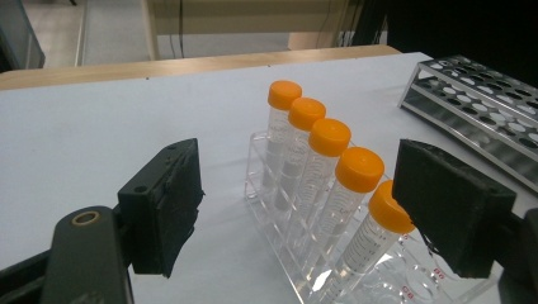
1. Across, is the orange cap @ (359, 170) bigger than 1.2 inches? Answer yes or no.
No
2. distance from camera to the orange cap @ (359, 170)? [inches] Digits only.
4.8
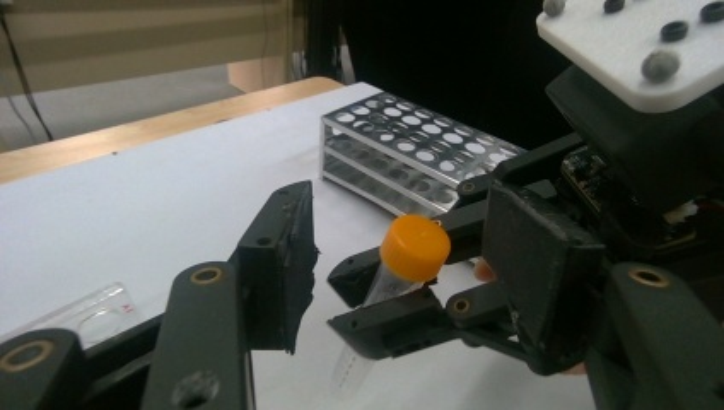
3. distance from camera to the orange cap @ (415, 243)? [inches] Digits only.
4.6
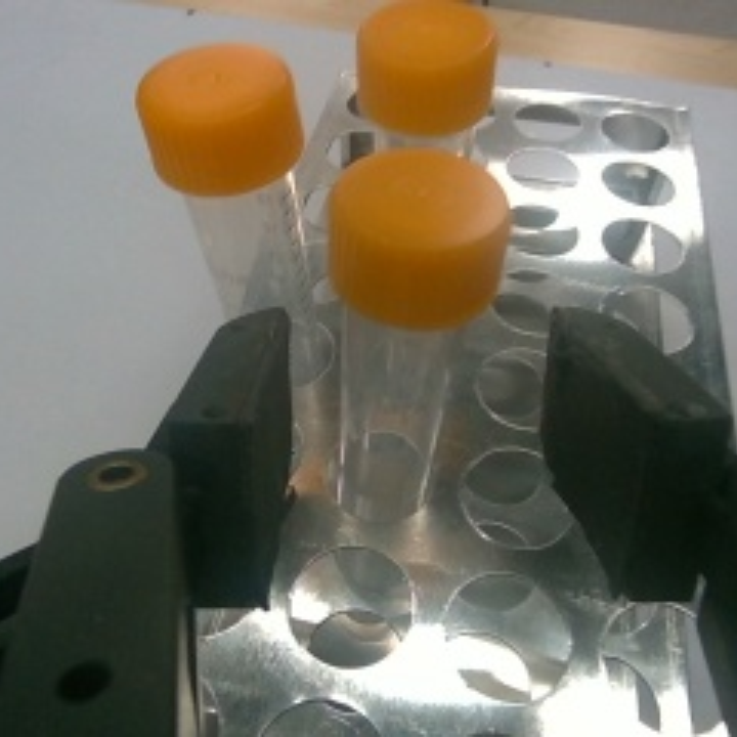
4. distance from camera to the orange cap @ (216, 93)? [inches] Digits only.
3.3
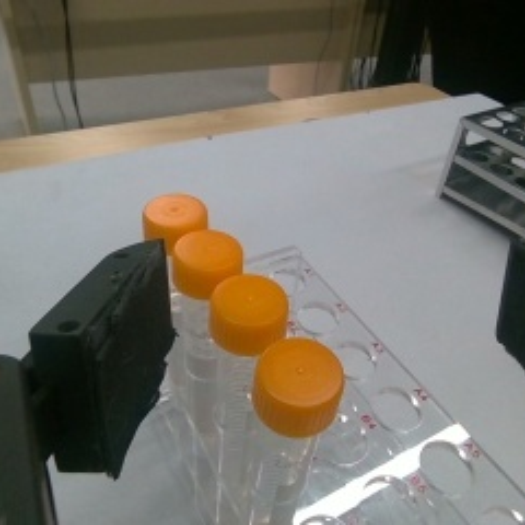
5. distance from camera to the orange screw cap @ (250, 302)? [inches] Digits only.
4.9
